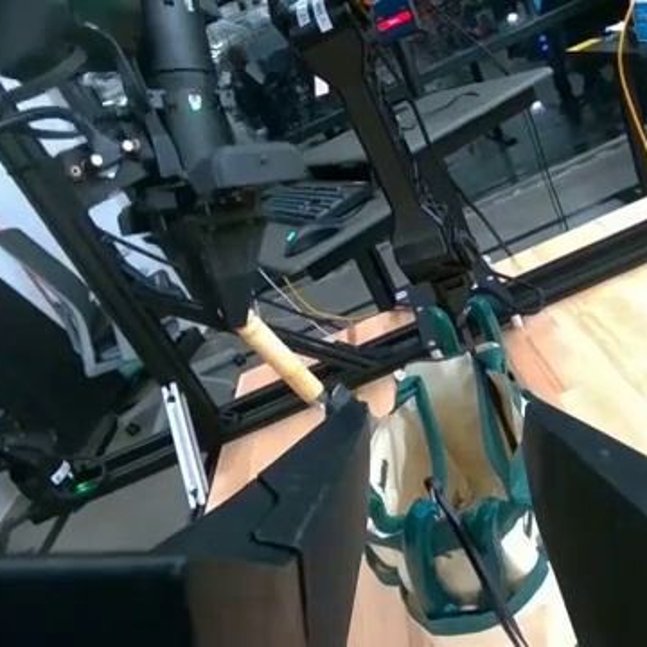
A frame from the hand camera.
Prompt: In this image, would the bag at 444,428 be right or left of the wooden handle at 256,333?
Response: right

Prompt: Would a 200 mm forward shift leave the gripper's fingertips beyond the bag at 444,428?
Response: No.

